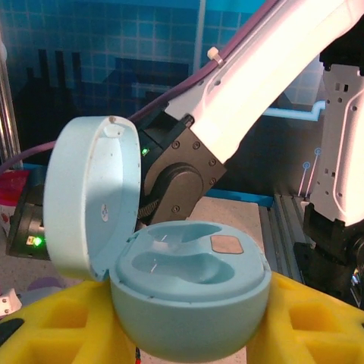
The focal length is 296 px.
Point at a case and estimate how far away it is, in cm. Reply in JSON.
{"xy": [194, 304], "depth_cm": 6.2}
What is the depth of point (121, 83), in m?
0.707
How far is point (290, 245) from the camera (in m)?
0.564
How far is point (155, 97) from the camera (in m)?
0.707
